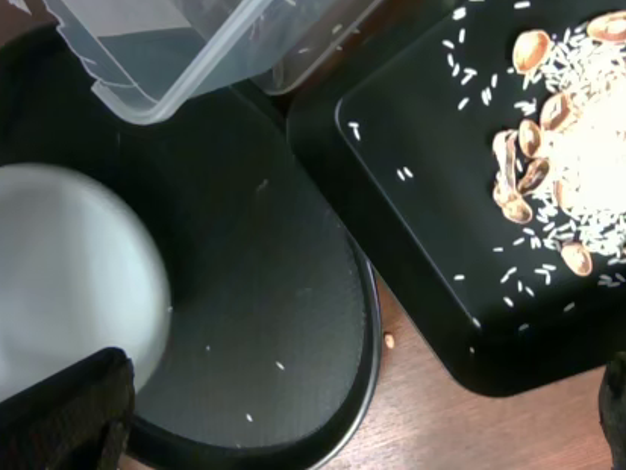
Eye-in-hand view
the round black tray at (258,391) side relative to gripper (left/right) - Left
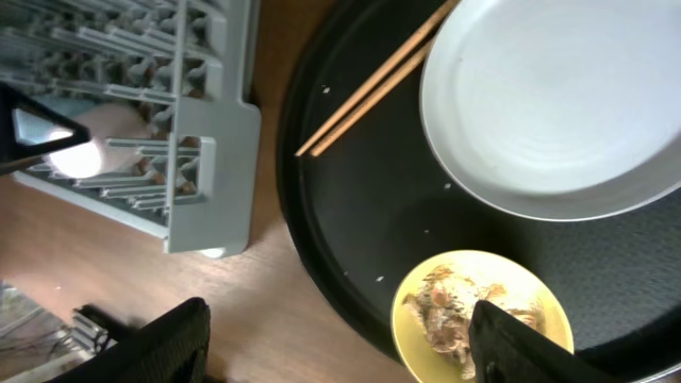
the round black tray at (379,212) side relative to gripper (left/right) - Right
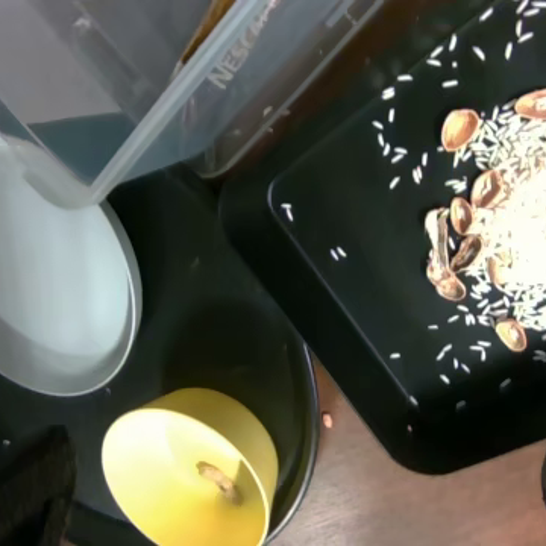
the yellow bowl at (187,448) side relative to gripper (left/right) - Left
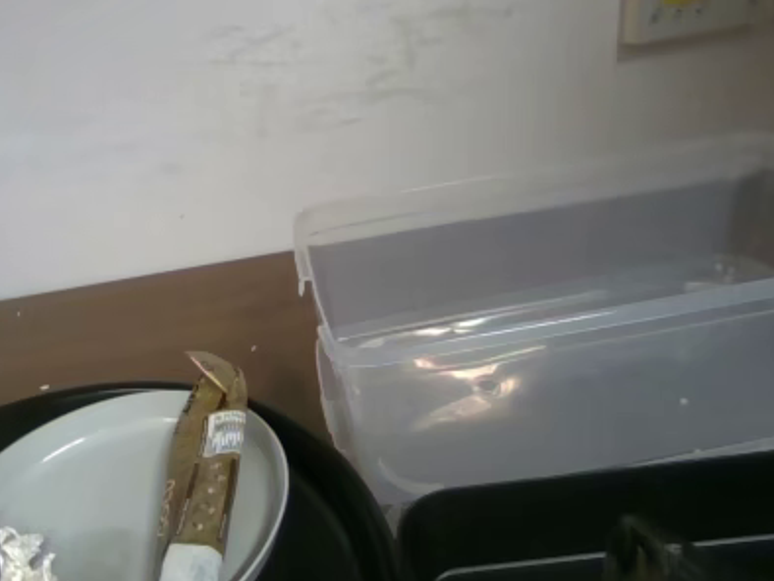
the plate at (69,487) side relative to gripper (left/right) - Left
